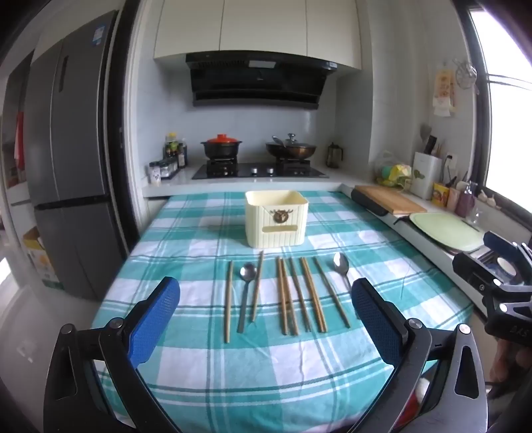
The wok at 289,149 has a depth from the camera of 43.5 inches.
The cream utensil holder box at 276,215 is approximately 6.5 inches in width.
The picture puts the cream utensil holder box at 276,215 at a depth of 20.7 inches.
